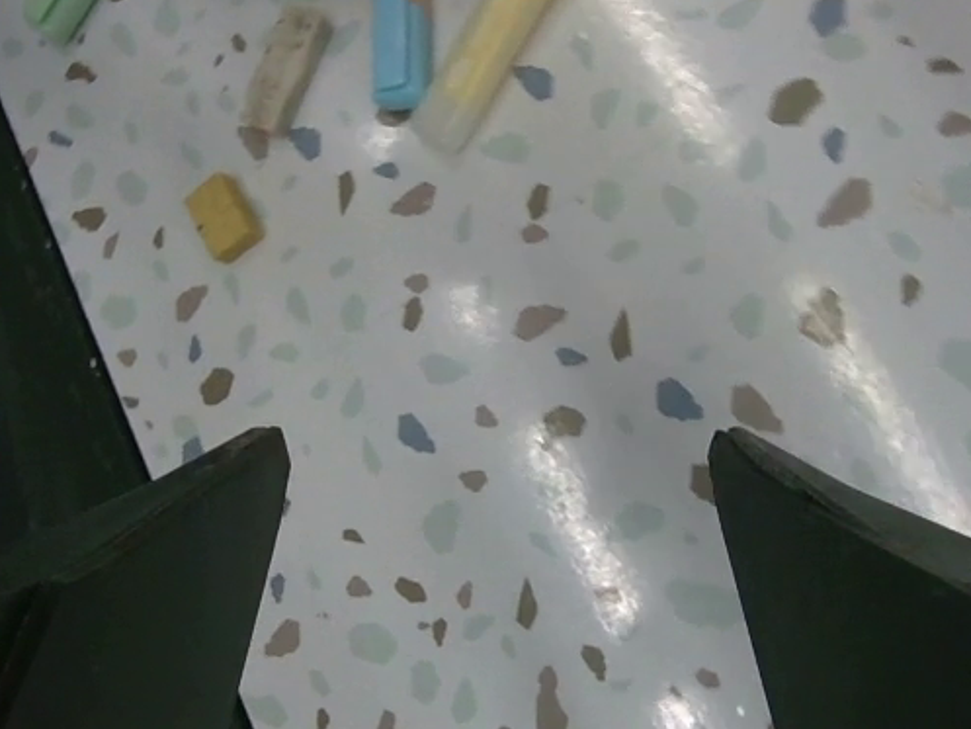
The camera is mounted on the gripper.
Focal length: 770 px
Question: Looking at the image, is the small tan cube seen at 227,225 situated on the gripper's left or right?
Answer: left

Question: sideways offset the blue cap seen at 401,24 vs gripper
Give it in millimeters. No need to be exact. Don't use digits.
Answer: left: thirty-eight millimetres

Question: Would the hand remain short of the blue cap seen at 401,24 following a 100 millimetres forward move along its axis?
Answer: yes

